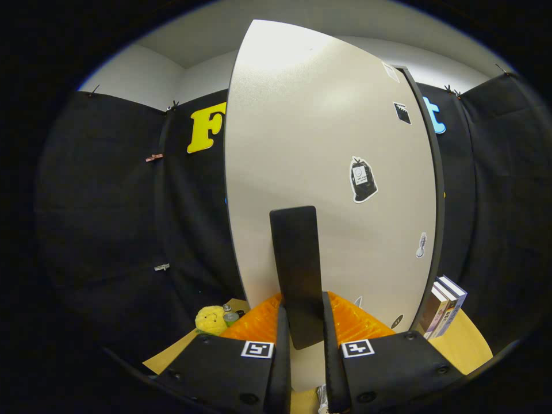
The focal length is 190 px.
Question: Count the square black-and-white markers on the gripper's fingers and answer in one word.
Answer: Two

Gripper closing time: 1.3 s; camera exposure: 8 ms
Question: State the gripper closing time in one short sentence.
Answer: The gripper closing time is 1.3 s.

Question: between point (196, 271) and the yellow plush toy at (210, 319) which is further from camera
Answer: point (196, 271)

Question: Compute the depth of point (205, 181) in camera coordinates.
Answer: about 84.5 cm

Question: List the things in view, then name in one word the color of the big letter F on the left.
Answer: Yellow

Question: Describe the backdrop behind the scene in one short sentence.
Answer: Black cloth hangs around the area, with a pale wall above it.

